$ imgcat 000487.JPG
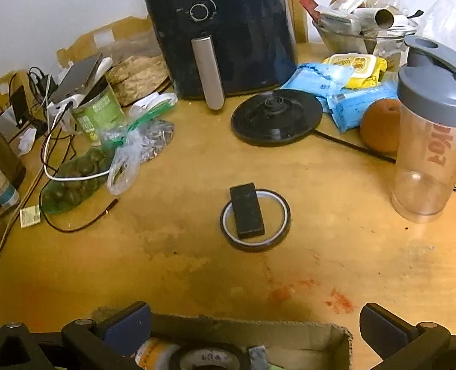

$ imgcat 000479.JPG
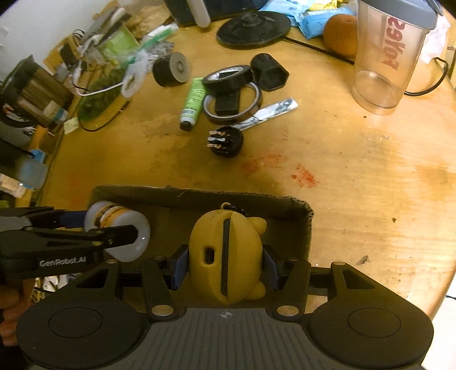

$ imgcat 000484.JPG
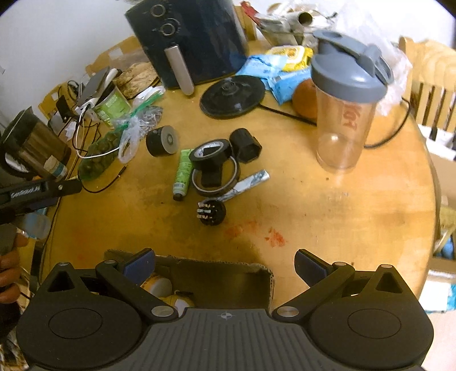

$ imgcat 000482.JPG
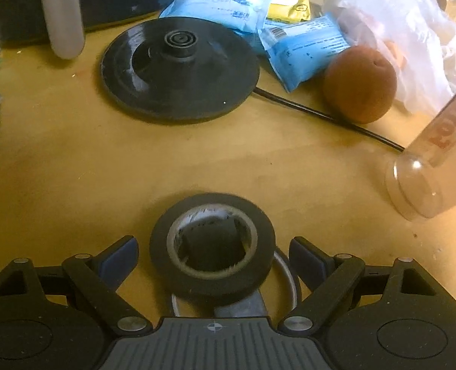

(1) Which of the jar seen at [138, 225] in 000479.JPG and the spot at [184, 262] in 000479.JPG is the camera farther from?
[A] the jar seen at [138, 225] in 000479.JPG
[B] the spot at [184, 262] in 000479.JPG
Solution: A
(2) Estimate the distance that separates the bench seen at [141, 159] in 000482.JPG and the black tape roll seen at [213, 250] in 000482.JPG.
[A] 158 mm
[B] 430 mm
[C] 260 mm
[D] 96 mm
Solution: D
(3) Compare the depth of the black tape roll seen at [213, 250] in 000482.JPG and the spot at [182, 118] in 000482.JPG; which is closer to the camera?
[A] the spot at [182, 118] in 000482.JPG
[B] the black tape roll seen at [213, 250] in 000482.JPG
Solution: B
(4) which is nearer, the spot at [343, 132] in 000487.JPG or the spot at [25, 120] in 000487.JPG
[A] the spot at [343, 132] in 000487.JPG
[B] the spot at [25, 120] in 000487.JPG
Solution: A
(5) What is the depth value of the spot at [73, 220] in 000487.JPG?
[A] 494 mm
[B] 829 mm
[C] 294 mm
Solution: A
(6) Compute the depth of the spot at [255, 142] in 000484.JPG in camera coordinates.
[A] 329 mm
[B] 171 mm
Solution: A
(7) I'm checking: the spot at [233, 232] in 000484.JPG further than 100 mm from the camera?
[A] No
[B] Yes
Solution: B
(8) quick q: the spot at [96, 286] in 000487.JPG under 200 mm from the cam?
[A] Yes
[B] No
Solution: B
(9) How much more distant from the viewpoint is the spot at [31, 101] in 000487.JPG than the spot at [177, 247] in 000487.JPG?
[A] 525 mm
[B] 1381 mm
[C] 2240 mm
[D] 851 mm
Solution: A
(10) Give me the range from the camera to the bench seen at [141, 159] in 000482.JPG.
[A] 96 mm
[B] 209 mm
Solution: B
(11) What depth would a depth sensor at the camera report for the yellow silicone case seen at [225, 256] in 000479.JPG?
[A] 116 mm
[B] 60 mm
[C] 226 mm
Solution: A
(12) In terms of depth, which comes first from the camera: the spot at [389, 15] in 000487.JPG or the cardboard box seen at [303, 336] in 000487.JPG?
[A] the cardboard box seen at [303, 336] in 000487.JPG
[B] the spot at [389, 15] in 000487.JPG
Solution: A
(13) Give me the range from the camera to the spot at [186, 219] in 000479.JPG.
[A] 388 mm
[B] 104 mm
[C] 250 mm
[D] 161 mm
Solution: C
